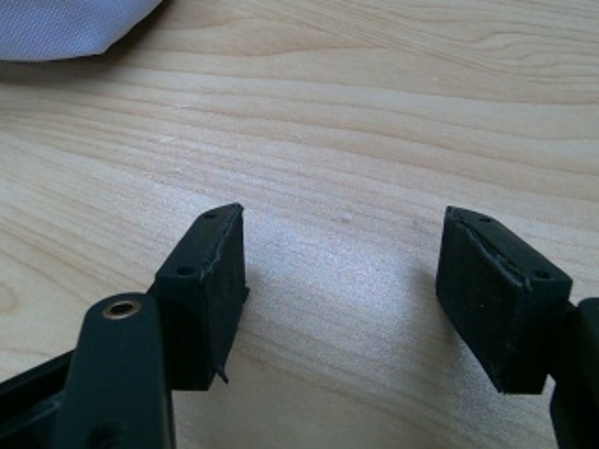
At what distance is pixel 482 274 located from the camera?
0.08 metres

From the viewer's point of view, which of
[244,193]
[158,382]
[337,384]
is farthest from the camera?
[244,193]

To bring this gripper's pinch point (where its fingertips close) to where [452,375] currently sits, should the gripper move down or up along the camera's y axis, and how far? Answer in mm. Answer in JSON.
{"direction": "down", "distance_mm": 30}

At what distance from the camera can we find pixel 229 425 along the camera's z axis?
0.09 m

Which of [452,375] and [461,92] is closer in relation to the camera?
[452,375]

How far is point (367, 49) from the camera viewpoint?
15.5 centimetres

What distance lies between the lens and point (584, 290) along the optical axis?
0.11m

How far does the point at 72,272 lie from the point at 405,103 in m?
0.12

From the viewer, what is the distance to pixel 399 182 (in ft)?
0.41

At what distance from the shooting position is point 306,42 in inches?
6.22

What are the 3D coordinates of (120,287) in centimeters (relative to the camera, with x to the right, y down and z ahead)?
(-4.8, 1.7, 10.9)

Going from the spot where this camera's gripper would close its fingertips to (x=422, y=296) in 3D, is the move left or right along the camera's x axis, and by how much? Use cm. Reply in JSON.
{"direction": "right", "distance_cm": 2.1}

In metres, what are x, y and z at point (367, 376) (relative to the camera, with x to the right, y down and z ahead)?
(0.017, 0.037, 0.097)

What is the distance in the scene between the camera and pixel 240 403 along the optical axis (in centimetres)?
9.5

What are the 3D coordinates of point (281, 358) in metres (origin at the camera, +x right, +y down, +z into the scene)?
(-0.004, 0.033, 0.100)

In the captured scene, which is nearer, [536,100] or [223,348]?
[223,348]

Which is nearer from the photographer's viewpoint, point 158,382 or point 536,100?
point 158,382

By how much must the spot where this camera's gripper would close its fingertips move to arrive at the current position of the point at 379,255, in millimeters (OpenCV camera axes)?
(11, 2, 1)

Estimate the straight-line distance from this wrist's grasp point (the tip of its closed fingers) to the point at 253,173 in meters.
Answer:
0.04

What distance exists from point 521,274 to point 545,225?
0.203 ft

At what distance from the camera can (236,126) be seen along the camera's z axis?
0.14 metres

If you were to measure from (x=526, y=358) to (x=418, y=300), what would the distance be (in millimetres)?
38

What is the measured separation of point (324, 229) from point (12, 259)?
0.09 meters

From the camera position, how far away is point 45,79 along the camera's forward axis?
5.86 inches

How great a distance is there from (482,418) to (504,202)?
62 millimetres

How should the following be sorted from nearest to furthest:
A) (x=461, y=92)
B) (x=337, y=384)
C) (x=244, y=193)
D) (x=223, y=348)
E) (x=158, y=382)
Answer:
(x=158, y=382)
(x=223, y=348)
(x=337, y=384)
(x=244, y=193)
(x=461, y=92)

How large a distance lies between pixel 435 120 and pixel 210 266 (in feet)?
0.34
